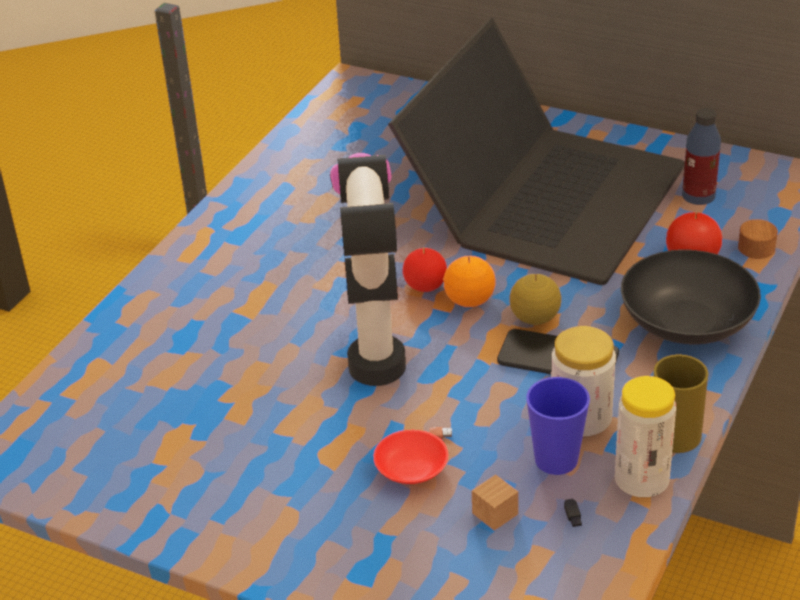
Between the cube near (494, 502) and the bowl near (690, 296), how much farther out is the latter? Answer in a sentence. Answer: That's about 0.35 m.
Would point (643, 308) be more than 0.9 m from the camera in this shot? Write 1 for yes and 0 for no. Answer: 1
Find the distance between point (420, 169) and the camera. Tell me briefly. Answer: Somewhere near 2.28 m.
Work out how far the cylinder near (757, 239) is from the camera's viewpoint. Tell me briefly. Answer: Roughly 2.25 m from the viewpoint.
